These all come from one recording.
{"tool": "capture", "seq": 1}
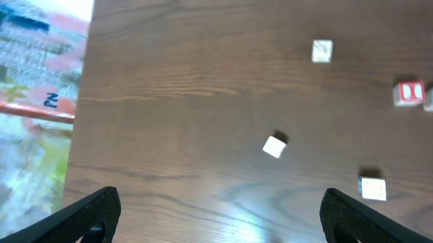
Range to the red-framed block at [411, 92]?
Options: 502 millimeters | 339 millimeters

339 millimeters

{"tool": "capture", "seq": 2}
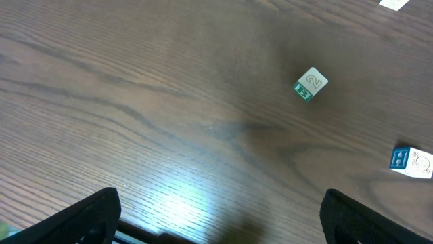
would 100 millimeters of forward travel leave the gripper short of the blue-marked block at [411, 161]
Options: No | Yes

Yes

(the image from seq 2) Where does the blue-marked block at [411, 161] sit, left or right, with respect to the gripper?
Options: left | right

right

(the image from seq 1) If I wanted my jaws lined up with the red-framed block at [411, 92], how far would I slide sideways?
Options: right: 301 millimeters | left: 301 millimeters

right: 301 millimeters

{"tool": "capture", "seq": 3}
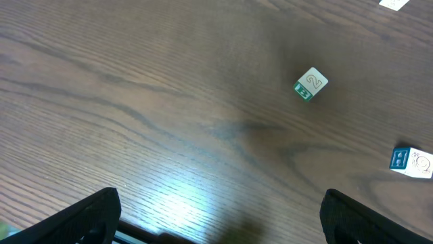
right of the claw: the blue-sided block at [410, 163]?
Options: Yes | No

Yes

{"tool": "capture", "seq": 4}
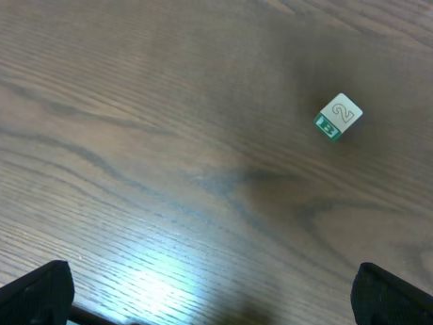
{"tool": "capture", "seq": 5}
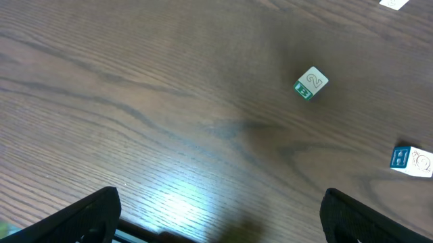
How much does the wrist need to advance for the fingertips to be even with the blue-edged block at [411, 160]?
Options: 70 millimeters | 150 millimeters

150 millimeters

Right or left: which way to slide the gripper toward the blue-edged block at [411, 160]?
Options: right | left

right

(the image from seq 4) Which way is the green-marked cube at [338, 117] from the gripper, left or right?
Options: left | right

right

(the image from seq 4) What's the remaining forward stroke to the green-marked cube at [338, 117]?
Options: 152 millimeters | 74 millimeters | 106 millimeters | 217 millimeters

217 millimeters

